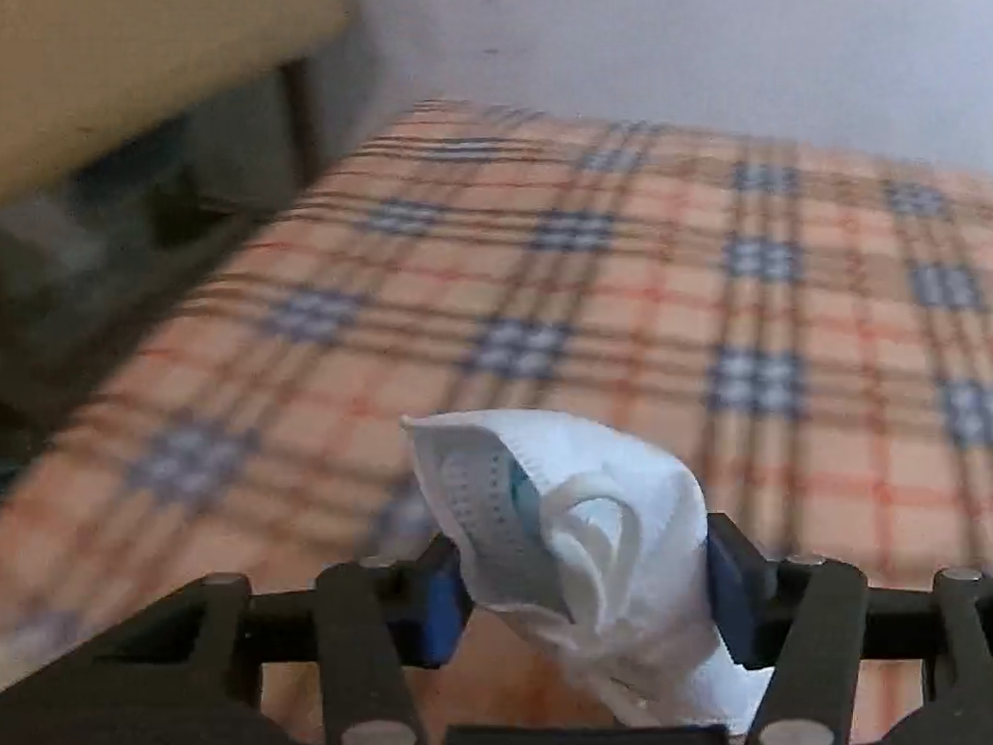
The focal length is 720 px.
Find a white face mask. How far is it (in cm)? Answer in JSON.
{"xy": [574, 525], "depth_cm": 11.0}
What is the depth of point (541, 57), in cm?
93.0
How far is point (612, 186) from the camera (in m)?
0.41
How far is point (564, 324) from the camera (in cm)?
30.7
